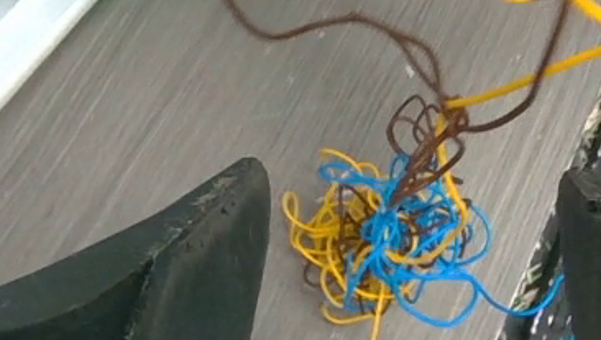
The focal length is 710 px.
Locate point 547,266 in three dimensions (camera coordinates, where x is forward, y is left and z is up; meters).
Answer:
(0.407, -0.145, -0.057)

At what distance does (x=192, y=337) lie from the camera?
108mm

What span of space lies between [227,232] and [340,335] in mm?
286

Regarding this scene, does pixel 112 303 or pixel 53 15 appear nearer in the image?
pixel 112 303

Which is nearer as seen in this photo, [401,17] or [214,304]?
[214,304]

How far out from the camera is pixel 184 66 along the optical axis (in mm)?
426

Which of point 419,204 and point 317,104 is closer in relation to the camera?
point 419,204

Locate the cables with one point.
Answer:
(391, 242)

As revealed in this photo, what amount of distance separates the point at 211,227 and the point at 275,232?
293 mm

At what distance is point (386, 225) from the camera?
0.37 m

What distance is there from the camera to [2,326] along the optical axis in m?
0.07

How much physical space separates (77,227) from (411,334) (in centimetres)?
18.8

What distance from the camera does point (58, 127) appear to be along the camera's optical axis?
0.42 m

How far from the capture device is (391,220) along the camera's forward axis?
373 millimetres

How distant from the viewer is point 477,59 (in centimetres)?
43.2

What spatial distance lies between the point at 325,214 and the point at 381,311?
5.9cm

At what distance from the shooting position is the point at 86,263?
0.324ft

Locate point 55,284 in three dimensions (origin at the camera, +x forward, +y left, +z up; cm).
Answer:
(9.0, 2.8, -1.3)
